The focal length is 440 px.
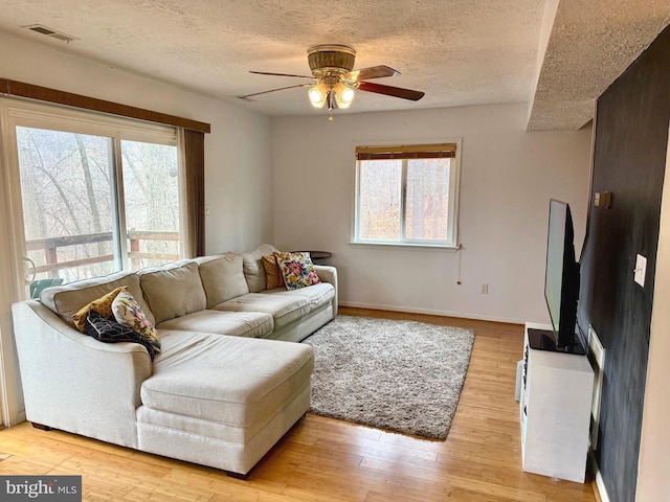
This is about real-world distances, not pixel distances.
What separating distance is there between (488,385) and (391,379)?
732 mm

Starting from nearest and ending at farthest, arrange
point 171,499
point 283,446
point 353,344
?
1. point 171,499
2. point 283,446
3. point 353,344

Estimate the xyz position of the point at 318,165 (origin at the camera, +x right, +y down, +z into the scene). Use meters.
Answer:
(-0.20, -1.07, 5.52)

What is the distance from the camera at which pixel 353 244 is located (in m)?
5.47

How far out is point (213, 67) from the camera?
339 centimetres

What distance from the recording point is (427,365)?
11.9 feet

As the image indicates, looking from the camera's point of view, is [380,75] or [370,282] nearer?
[380,75]

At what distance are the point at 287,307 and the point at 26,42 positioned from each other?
2.61 m

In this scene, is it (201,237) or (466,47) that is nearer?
(466,47)

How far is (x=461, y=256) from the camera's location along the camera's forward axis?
501cm

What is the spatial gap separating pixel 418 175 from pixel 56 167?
11.7ft

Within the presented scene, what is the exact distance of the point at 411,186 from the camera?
516 centimetres

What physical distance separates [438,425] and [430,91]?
292 centimetres

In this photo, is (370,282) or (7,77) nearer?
(7,77)

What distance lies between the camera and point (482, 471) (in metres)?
2.30

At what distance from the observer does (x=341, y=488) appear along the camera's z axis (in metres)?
2.16

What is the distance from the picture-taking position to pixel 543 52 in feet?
6.95

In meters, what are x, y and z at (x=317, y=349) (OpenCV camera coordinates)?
(-0.16, 0.89, 3.98)

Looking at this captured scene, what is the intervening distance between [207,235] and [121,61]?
1.83 meters

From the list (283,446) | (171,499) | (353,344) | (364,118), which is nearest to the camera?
(171,499)

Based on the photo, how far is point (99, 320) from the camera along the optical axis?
2.48m

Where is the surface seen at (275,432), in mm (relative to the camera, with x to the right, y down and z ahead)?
(-326, 1000, 2422)

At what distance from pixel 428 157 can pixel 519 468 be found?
3461 millimetres
